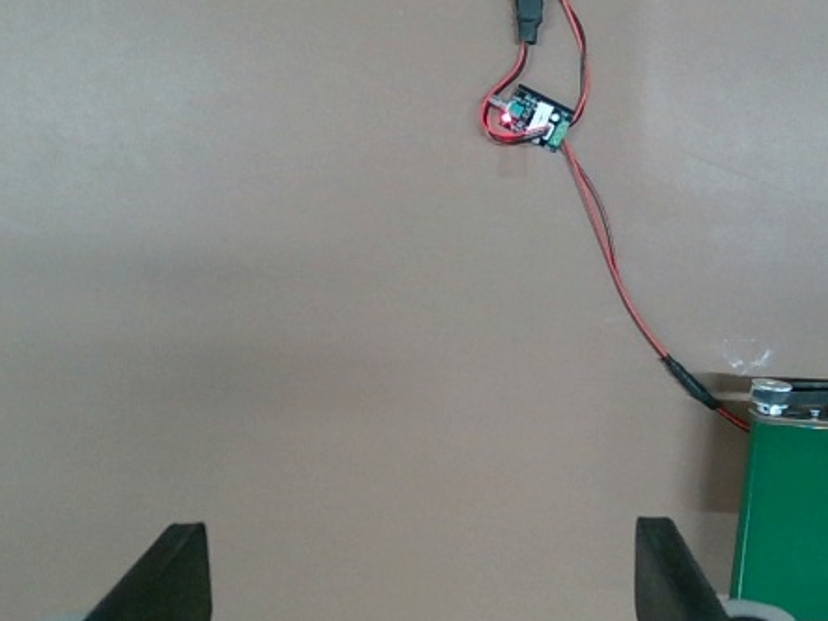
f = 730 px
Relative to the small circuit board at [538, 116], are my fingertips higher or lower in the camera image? Lower.
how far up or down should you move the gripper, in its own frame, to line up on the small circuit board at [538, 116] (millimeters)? Up by 140 mm.
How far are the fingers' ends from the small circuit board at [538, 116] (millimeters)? Approx. 432 mm.
